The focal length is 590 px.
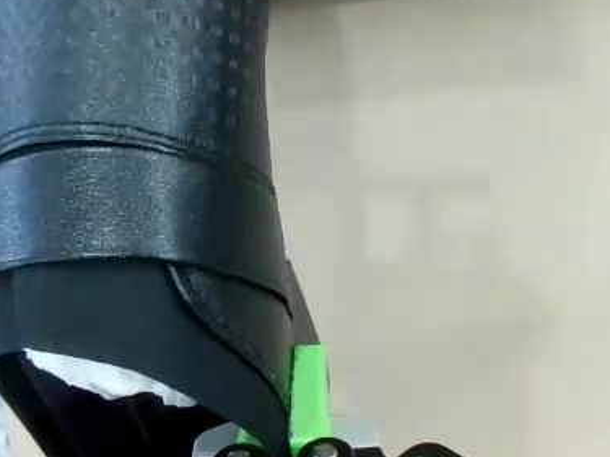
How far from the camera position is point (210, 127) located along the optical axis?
4.27 inches

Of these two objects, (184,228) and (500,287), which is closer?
(184,228)

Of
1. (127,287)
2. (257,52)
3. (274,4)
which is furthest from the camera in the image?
(274,4)

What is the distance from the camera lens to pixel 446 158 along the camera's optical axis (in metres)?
0.386

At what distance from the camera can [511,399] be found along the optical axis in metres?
0.379

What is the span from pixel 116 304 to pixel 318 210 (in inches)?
12.26

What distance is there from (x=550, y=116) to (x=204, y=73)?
32.5cm

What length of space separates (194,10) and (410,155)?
0.297 m

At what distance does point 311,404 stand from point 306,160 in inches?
11.75

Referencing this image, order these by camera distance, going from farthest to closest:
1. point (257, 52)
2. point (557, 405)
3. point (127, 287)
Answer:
point (557, 405)
point (257, 52)
point (127, 287)

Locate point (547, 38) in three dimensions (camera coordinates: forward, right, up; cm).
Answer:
(37.1, 16.8, 13.0)

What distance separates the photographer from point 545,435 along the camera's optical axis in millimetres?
374

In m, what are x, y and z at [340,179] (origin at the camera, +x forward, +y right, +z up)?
(0.400, 0.024, 0.033)

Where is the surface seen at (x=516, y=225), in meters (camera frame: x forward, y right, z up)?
(0.378, 0.141, 0.002)

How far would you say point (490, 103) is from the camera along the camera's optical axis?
1.246 feet

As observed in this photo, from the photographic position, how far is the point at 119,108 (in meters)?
0.101

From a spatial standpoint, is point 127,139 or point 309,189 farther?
point 309,189

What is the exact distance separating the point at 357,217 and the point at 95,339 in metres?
0.314

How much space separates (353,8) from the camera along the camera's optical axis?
397 millimetres

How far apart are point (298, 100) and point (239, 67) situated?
296mm

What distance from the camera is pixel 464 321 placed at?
1.263 ft

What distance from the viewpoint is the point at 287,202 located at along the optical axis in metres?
0.408

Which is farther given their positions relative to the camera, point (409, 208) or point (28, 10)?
point (409, 208)
